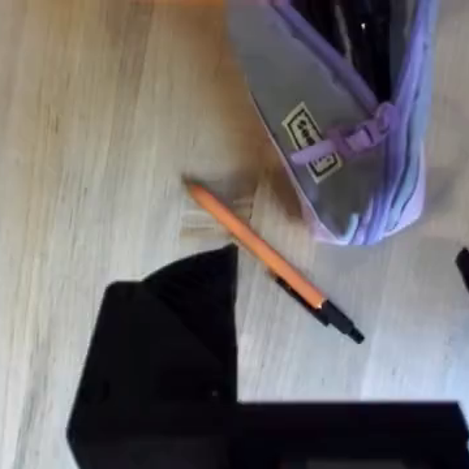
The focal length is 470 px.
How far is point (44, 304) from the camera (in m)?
0.338
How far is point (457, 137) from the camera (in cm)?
29.3
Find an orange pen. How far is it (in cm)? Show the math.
Pixel: (263, 258)
Opposite edges: (184, 183), (359, 341)
Span in pixels = sqrt((359 - 184)^2 + (341 - 183)^2) = 236 px
Physical span ≈ 15.4 cm
Depth = focal length * physical span / span in pixels = 470 * 15.4 / 236 = 30.7 cm
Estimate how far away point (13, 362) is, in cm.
34.4
